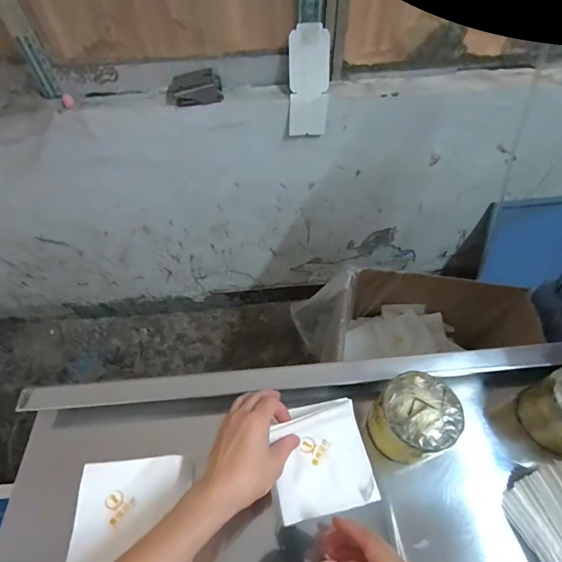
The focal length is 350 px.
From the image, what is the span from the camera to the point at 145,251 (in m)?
1.332

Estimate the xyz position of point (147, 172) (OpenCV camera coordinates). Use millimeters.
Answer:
(-418, -338, 1087)

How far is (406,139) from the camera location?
996 millimetres

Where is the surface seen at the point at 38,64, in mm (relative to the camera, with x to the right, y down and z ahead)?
(-601, -539, 864)

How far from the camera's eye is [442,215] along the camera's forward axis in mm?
1313

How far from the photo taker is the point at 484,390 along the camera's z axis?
1.762ft

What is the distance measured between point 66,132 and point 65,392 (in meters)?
0.730

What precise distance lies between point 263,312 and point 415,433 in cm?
130.3

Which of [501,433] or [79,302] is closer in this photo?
[501,433]

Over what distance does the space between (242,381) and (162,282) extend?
1094 mm

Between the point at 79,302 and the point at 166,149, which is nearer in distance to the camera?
the point at 166,149

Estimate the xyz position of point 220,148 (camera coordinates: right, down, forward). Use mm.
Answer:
(-182, -396, 1038)

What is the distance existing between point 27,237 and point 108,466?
45.62 inches

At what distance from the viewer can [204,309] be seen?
5.411 ft

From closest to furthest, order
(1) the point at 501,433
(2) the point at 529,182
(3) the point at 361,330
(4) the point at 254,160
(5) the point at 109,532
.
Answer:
1. (5) the point at 109,532
2. (1) the point at 501,433
3. (3) the point at 361,330
4. (4) the point at 254,160
5. (2) the point at 529,182

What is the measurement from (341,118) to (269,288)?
0.836 m

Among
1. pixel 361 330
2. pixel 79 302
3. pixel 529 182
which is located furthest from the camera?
pixel 79 302

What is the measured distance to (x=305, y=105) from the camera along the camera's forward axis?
0.939 meters

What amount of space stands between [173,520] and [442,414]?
0.315 metres

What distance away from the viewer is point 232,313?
1.679m

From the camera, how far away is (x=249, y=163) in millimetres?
1075

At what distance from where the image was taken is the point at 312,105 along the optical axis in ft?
3.088
